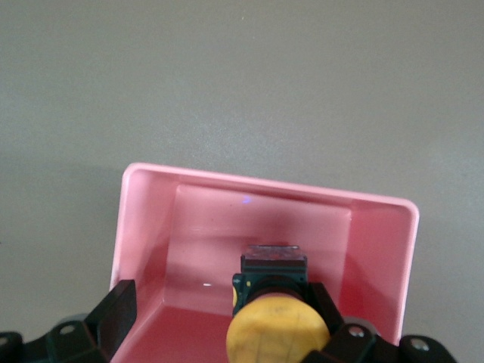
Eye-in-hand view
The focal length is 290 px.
Operator: How far left/right must the TCP travel to sit in line with the pink box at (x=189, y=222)?
Robot: left: 2.8 cm
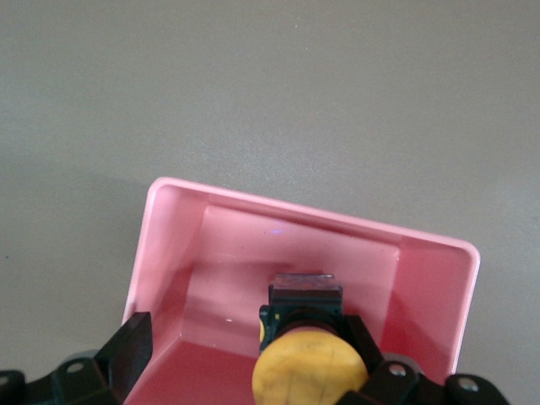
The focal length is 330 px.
Operator: How far left/right must the TCP travel to sit in line with the pink box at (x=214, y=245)?
Robot: left: 2.6 cm
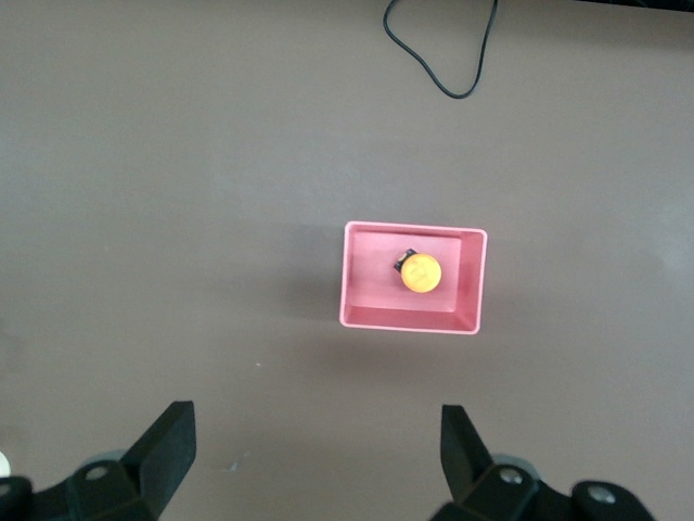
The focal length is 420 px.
Operator: How far left/right must the TCP travel to sit in line with the pink box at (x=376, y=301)?
Robot: right: 4.6 cm
